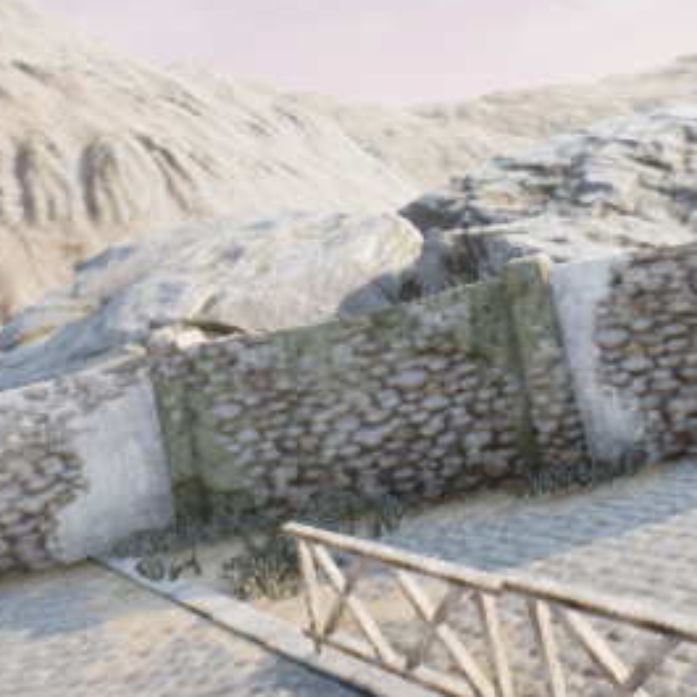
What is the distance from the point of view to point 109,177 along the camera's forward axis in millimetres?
44899

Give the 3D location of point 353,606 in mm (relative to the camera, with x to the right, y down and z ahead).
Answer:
(142, 2232, 8493)

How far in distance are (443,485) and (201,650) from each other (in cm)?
442

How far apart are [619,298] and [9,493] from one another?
10.6 metres

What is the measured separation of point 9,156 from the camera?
46.6 m

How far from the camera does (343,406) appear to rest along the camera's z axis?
14.0 m

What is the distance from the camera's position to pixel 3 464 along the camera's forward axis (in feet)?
52.8

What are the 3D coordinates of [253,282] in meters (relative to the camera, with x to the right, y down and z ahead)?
(-1.76, -1.42, 17.36)

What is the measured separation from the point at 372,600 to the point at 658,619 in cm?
552

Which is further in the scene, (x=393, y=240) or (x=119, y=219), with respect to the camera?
(x=119, y=219)

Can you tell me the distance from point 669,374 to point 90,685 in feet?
25.7

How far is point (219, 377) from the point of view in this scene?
14.9 metres

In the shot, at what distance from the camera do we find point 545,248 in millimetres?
14766

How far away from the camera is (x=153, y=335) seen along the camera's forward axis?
16547 millimetres

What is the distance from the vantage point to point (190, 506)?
15.4 metres

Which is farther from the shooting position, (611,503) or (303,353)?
(303,353)

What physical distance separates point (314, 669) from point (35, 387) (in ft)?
28.7

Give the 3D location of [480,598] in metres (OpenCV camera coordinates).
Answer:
(1.02, 1.76, 6.66)

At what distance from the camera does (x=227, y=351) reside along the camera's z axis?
1473 cm

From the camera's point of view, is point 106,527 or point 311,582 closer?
point 311,582

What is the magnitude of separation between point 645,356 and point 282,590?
563 cm

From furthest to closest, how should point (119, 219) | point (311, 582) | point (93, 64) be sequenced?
1. point (93, 64)
2. point (119, 219)
3. point (311, 582)

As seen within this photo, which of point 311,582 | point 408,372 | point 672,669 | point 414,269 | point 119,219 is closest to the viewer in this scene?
point 672,669
